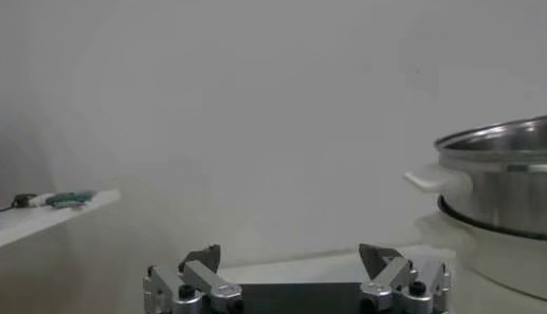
Identify the one closer to the camera: the surface at <448, 242> or the surface at <391, 224>. -> the surface at <448, 242>
farther from camera: the surface at <370, 195> than the surface at <108, 309>? True or false? -> false
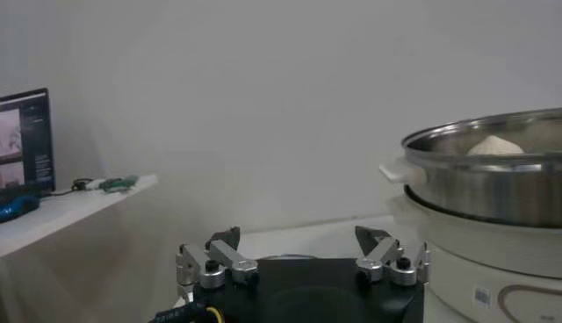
Identify the one closer to the camera: the steamer at <492, 179> or the baozi at <493, 144>. -> the steamer
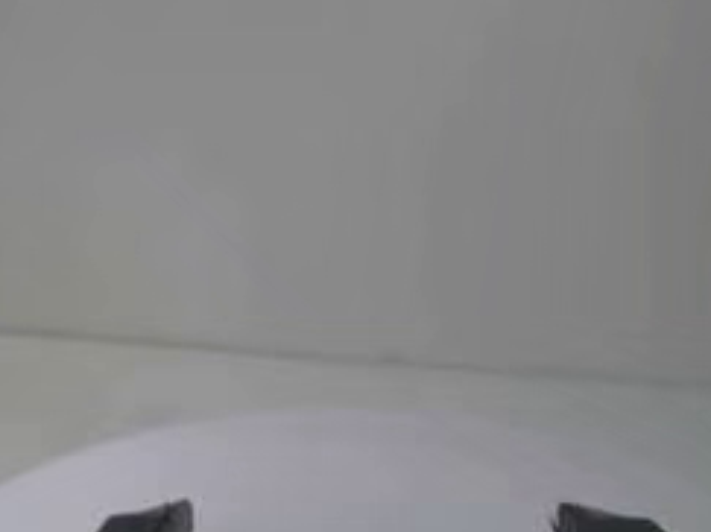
Identify the one closer to the camera: the surface at <542, 305> or the surface at <305, 498>. -> the surface at <305, 498>
